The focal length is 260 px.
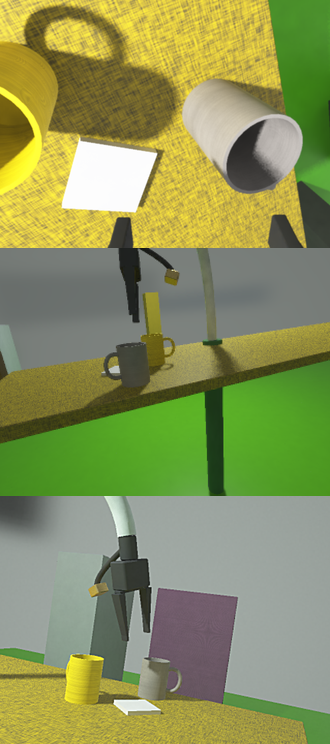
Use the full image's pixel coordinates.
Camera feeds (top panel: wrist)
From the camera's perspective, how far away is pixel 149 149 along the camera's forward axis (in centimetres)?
27.7

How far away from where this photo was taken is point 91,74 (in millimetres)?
233

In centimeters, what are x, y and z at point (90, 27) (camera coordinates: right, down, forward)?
(-6.1, -7.9, 21.6)

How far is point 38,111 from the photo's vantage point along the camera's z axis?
152 millimetres

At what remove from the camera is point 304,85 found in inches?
53.73

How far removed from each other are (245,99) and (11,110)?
0.194 meters

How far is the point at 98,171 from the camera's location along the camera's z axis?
26.6cm

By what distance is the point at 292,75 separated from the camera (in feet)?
4.322

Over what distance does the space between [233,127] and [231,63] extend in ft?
0.327

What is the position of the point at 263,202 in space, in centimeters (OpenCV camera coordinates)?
(14.1, 11.2, 37.0)

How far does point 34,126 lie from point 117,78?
10.9cm

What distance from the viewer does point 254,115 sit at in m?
0.187

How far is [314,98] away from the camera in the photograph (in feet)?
4.675
